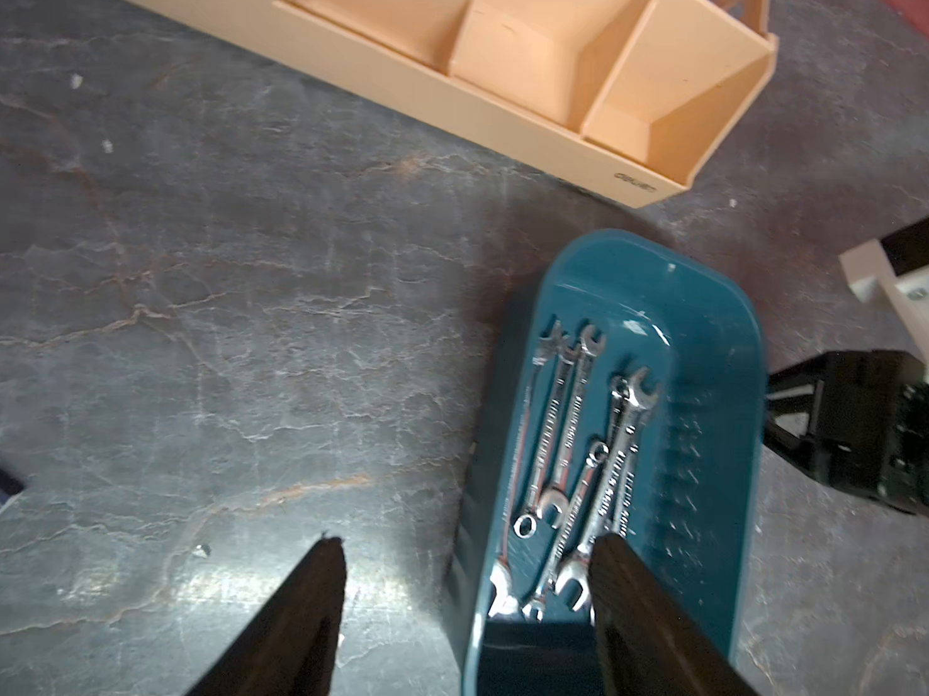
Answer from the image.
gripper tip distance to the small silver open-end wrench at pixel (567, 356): 194 millimeters
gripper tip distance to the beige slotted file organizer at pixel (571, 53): 262 millimeters
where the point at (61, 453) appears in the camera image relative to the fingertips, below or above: above
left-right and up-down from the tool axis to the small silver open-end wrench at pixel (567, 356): right 65 millimeters / down 59 millimeters
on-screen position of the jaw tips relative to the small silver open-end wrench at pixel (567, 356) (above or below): below
